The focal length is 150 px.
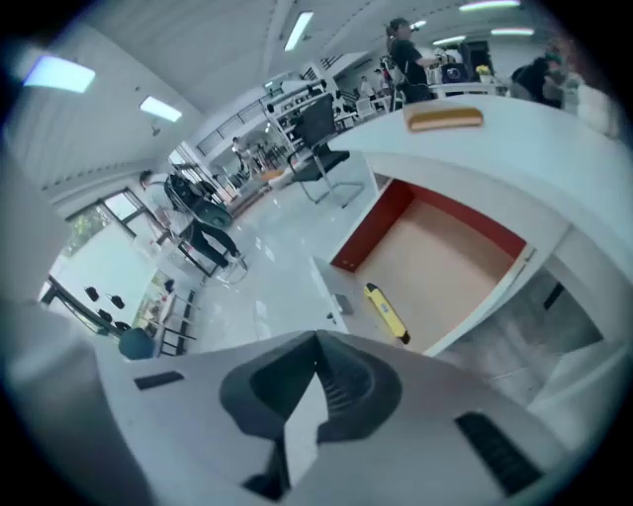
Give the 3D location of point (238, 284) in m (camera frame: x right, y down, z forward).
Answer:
(-0.911, 0.321, 1.599)

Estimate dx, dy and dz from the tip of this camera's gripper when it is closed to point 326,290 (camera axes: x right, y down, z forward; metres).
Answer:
(0.024, 0.013, 0.184)

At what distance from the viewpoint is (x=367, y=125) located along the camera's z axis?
22.4cm

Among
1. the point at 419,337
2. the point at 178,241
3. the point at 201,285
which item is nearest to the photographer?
the point at 419,337

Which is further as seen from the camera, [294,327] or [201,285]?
[201,285]

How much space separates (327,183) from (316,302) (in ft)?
3.32

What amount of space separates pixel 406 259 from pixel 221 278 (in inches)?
91.71

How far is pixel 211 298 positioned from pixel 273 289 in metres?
1.24

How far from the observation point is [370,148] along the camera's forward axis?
156 millimetres

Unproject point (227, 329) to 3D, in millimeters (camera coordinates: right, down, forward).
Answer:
(-859, 700, 1225)

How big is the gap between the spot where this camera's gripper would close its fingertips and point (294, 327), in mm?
916

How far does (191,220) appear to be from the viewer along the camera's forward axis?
1342 millimetres

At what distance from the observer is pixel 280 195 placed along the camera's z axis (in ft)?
9.59

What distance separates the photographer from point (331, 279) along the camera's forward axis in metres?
0.33

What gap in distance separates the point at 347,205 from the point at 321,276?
1.32 meters

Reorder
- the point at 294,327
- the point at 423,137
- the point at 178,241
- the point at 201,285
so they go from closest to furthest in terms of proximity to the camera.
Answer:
the point at 423,137
the point at 294,327
the point at 178,241
the point at 201,285

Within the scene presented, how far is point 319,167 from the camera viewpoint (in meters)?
1.15

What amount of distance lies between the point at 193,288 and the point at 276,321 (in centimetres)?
230.2

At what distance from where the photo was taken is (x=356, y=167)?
1980mm

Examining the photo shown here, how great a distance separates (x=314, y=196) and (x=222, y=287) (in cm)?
176.9

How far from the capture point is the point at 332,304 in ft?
0.88

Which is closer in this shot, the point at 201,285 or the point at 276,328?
the point at 276,328

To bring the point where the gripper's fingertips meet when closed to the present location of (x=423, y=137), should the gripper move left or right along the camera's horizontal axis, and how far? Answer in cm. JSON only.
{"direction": "right", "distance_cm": 10.4}

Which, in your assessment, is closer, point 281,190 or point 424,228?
point 424,228

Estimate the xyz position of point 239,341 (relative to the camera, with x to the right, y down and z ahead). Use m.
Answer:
(-0.646, 0.705, 1.063)

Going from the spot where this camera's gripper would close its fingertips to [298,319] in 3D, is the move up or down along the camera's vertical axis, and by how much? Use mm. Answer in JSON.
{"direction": "down", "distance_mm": 363}

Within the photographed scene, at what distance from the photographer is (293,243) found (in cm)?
153.4
